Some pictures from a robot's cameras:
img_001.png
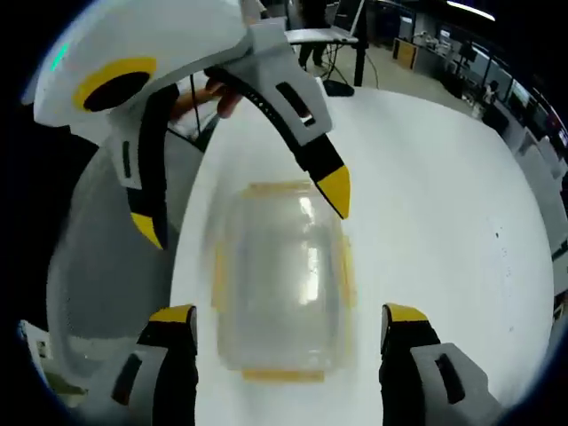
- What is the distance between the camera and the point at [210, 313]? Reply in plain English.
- About 19.9 centimetres.
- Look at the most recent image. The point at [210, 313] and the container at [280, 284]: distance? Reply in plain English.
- I get 9.7 centimetres.
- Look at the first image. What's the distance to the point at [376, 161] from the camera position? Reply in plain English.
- That's 28.8 centimetres.
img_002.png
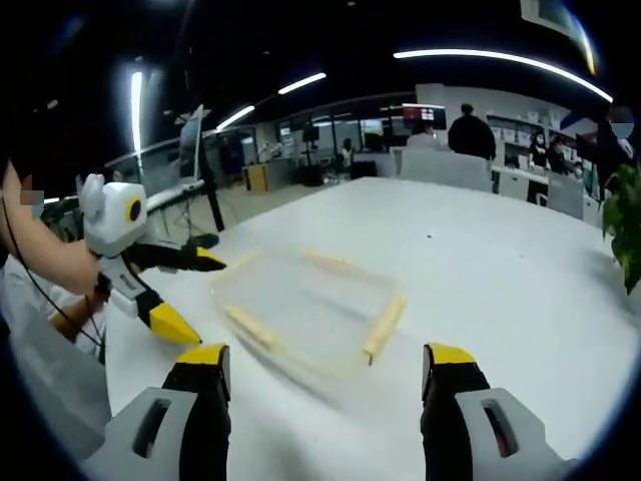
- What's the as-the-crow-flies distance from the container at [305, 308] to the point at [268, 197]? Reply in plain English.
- About 433.6 centimetres, straight-line.
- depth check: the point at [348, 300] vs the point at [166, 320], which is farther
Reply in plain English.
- I'd go with the point at [348, 300].
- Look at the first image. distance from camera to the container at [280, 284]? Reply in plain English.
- Close to 21.1 centimetres.
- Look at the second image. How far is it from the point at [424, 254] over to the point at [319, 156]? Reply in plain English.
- My estimate is 497.0 centimetres.
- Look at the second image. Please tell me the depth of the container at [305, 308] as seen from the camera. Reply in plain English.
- Depth: 26.2 centimetres.
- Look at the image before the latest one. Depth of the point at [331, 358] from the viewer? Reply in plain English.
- I'd estimate 16.5 centimetres.
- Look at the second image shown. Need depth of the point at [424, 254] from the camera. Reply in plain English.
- Its depth is about 34.5 centimetres.
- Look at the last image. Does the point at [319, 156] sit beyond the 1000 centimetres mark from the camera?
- no
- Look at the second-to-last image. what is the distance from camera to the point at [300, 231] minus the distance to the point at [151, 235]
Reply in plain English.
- The point at [300, 231] is farther by 13.3 centimetres.
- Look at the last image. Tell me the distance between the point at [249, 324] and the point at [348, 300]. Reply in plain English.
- The distance is about 15.0 centimetres.
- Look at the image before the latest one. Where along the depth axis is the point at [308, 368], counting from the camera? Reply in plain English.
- 16.1 centimetres or so.
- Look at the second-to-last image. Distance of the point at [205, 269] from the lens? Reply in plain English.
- 22.7 centimetres from the camera.
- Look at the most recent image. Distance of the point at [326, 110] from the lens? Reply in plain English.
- About 439.4 centimetres from the camera.
